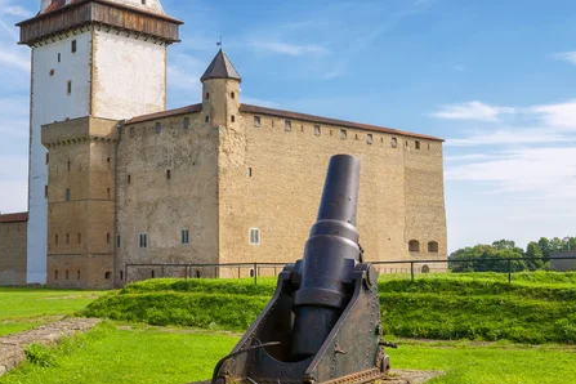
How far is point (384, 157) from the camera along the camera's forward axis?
41.1 meters

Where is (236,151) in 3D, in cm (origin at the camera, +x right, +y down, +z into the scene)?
(-230, -181, 3417)

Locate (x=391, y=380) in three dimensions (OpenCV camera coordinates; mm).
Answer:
(1060, 1941, 7913)

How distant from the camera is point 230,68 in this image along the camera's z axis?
34153 millimetres

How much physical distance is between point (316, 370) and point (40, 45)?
4029 centimetres

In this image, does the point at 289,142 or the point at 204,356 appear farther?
the point at 289,142

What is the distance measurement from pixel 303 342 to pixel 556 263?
4562cm

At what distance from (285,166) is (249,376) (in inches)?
1141

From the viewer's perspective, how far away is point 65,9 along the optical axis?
41.0 metres

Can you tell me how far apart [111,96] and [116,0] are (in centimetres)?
533

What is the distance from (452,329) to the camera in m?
14.5

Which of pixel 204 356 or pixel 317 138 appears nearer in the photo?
pixel 204 356

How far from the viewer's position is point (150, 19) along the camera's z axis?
4194cm

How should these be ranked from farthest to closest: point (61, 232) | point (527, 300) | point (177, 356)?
1. point (61, 232)
2. point (527, 300)
3. point (177, 356)

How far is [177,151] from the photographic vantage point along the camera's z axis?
3531 cm

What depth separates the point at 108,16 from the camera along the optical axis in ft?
132

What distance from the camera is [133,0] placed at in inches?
1646

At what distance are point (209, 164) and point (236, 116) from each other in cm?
251

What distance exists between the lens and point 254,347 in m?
7.09

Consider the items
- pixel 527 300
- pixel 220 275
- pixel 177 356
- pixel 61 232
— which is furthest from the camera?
pixel 61 232

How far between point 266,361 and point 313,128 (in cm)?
3066

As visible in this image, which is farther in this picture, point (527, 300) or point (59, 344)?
point (527, 300)

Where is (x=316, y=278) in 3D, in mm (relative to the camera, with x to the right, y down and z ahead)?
(276, 847, 7480)
